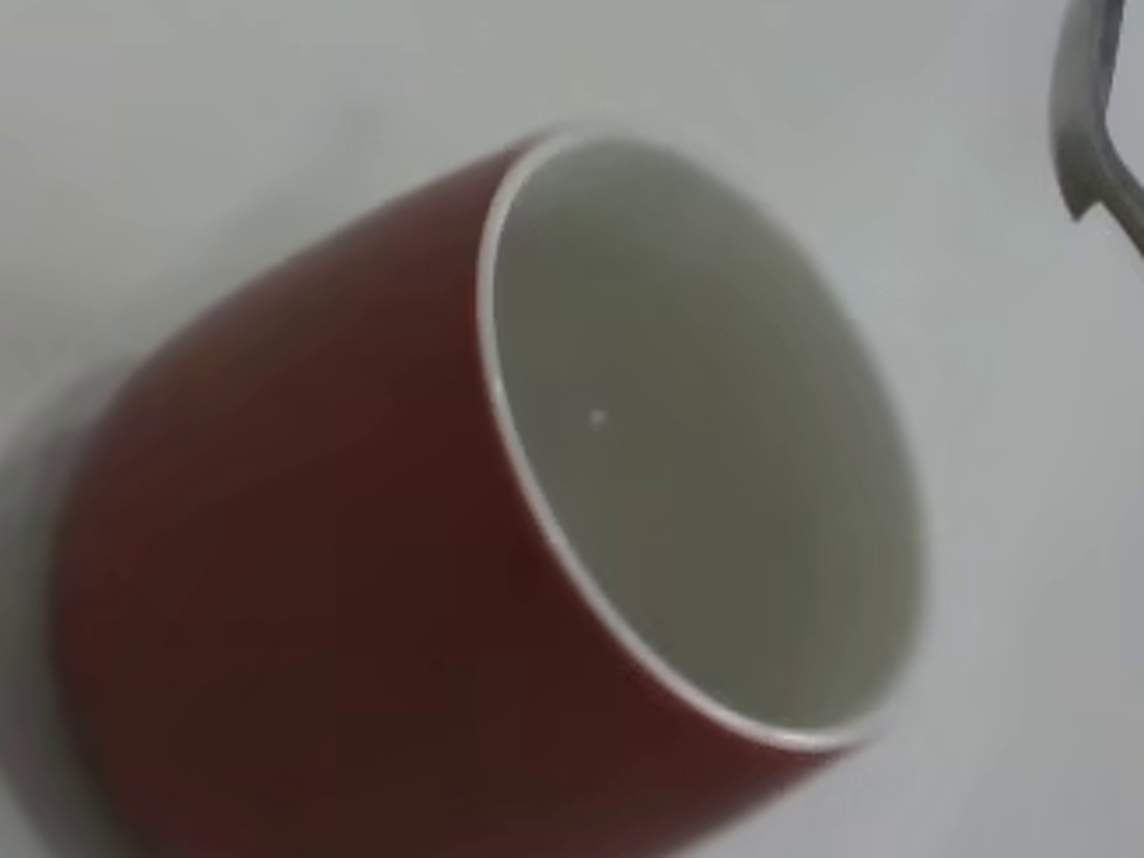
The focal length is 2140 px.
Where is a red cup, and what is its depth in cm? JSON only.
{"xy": [484, 558], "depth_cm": 22.6}
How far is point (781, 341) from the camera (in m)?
0.28
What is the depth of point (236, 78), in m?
0.35
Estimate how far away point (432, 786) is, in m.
0.25
